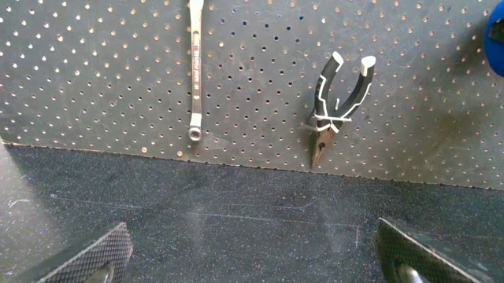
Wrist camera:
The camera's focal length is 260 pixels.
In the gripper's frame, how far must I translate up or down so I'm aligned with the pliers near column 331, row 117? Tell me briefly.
It's 36 millimetres down in the gripper's frame.
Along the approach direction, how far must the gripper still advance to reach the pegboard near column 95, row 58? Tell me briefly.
Approximately 243 millimetres.
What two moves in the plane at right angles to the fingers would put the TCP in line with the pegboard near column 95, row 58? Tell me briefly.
Move the gripper 203 millimetres left and 27 millimetres up.
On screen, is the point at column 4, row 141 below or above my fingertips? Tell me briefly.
The point at column 4, row 141 appears above the fingertips in the picture.
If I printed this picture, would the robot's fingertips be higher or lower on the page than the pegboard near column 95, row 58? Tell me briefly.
In the picture, the robot's fingertips appear lower than the pegboard near column 95, row 58.
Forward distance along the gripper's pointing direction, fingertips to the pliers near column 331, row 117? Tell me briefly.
The pliers near column 331, row 117 are 223 millimetres ahead.
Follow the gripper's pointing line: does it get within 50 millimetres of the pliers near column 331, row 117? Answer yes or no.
No
